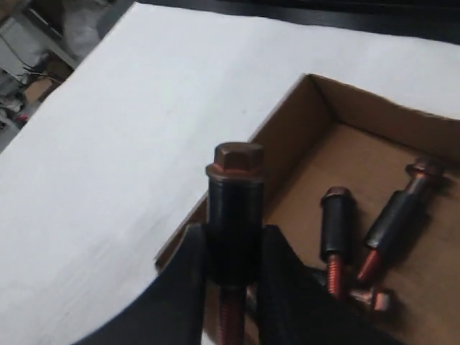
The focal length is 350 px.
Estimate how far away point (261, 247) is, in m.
0.099
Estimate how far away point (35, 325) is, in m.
0.303
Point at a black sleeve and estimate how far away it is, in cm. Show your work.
Position in the image: (234, 218)
Edge pixels: (207, 242), (261, 244)
Apparent size = √((261 - 207)² + (244 - 242)²) = 54 px
True size ≈ 1.6 cm
Depth = focal length · true size / apparent size = 350 · 1.6 / 54 = 10.4 cm
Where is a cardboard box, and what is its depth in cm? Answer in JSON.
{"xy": [284, 136], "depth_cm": 23.5}
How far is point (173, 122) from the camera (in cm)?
35.0
